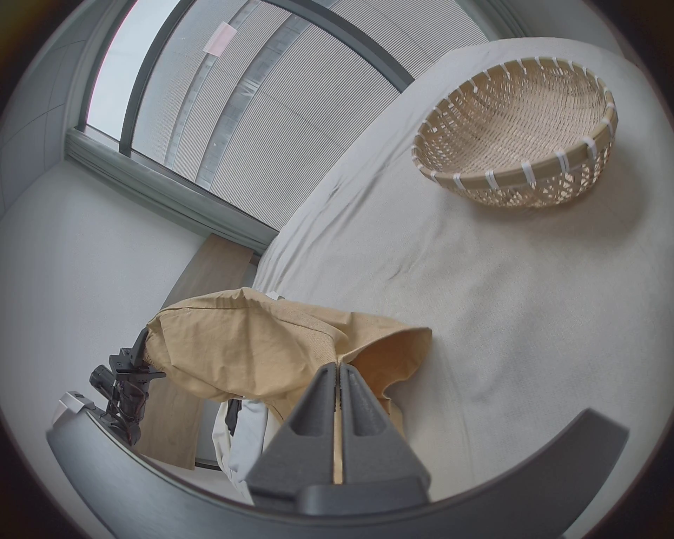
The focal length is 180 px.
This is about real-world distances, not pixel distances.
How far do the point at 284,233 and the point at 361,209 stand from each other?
795mm

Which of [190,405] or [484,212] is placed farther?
[190,405]

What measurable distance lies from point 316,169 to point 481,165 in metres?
1.139

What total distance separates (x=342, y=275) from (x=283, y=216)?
1.166 meters

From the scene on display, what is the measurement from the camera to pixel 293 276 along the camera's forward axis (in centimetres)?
60.4

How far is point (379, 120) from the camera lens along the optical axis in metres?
0.718

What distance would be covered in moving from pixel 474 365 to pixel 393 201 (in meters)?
0.299

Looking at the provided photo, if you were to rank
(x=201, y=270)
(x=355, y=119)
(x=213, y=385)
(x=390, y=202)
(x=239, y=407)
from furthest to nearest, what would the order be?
1. (x=201, y=270)
2. (x=355, y=119)
3. (x=239, y=407)
4. (x=390, y=202)
5. (x=213, y=385)

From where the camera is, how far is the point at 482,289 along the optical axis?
5.77 inches

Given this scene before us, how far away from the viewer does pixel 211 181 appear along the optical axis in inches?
42.83

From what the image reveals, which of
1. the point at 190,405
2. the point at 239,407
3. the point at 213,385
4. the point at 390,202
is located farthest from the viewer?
the point at 190,405

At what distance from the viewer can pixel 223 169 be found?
3.515ft

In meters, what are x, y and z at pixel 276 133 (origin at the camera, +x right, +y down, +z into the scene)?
(-0.383, -0.873, 0.966)

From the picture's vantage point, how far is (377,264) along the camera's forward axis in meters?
0.295

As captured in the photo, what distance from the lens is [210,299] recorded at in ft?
0.585

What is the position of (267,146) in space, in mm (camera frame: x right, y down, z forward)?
(-458, -818, 1017)

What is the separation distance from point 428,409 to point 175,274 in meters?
1.461

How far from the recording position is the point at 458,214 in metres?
0.200

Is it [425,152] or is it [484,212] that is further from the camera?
[425,152]

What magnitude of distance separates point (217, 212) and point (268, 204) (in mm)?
384

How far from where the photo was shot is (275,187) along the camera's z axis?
1.212 m

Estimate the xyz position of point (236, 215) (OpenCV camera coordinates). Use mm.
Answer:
(-747, -407, 1228)

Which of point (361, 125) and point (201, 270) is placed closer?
point (361, 125)
